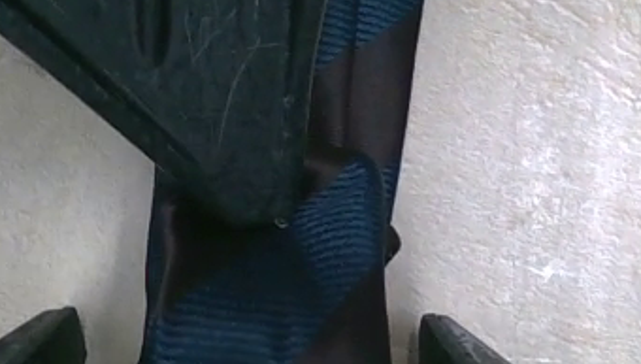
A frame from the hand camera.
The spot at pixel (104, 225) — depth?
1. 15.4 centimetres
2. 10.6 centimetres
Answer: 1. 15.4 centimetres
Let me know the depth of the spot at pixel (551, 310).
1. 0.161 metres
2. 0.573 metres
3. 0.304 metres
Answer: 1. 0.161 metres
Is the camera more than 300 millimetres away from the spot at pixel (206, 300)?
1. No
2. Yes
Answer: 1. No
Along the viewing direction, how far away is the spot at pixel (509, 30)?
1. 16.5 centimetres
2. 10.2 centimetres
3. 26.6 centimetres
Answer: 1. 16.5 centimetres
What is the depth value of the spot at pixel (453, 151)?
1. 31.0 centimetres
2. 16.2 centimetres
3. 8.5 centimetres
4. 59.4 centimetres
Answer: 2. 16.2 centimetres
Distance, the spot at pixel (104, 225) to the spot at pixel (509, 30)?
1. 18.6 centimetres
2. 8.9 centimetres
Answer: 2. 8.9 centimetres
